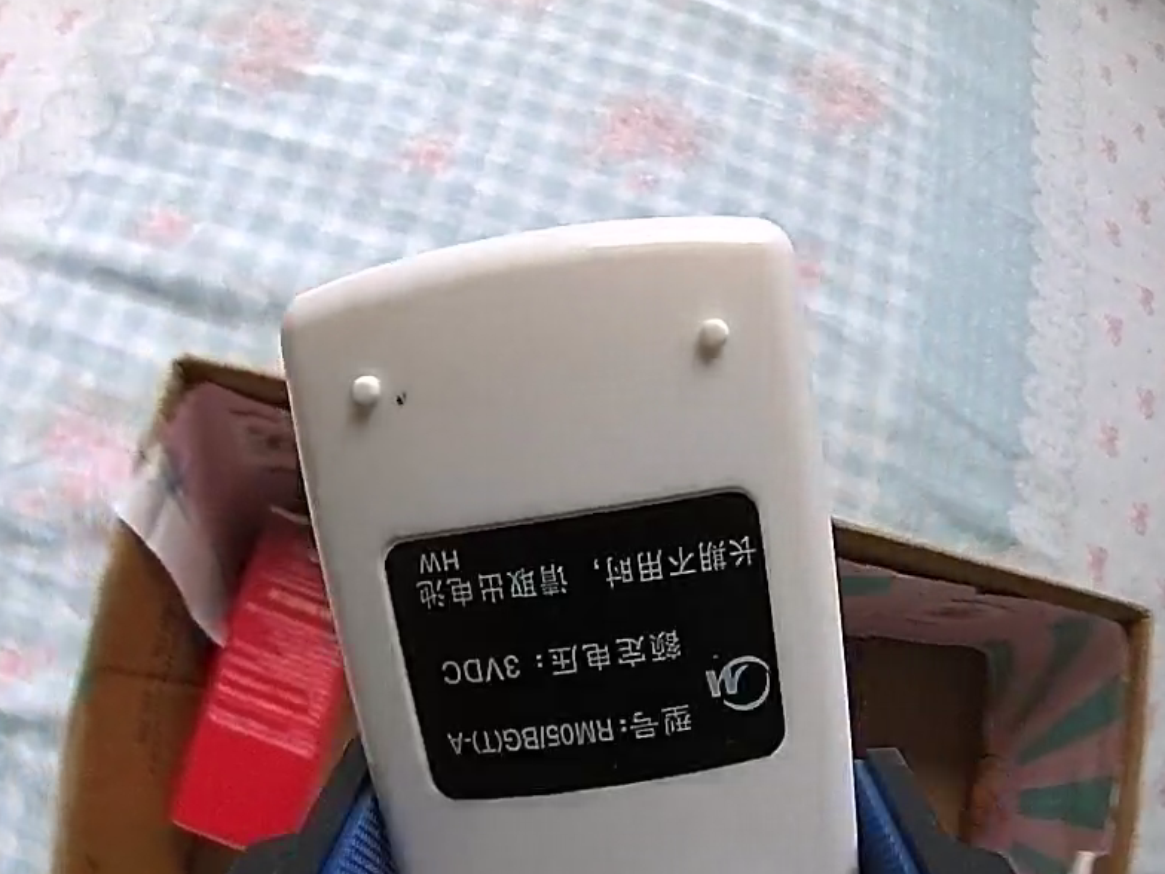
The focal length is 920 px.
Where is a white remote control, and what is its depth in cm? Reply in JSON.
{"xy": [584, 693], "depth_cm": 9.3}
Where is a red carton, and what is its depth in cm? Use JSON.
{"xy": [266, 705], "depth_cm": 24.8}
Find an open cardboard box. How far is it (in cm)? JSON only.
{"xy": [1058, 633], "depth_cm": 29.1}
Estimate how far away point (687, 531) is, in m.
0.093
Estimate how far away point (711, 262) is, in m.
0.093
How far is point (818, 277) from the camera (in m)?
0.369
